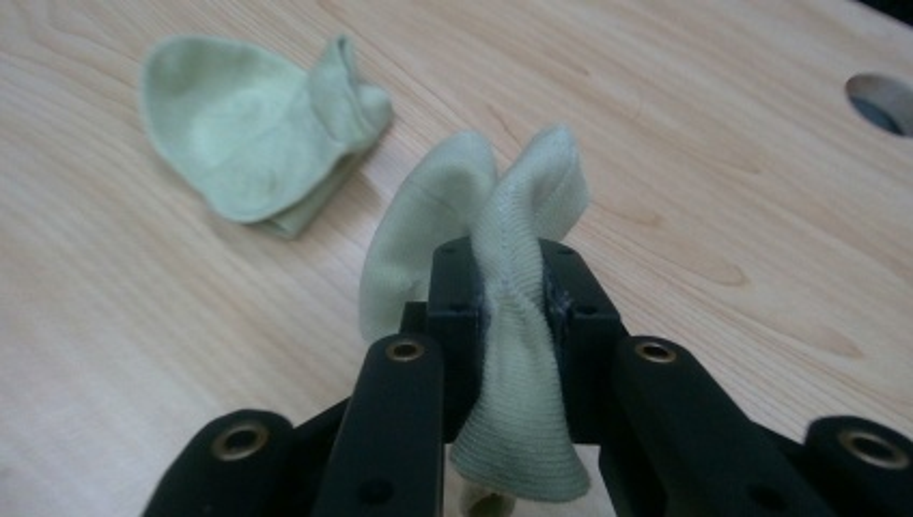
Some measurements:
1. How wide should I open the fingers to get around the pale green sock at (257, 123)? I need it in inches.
Close to 3.6 in.
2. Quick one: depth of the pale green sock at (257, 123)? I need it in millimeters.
Maybe 211 mm.
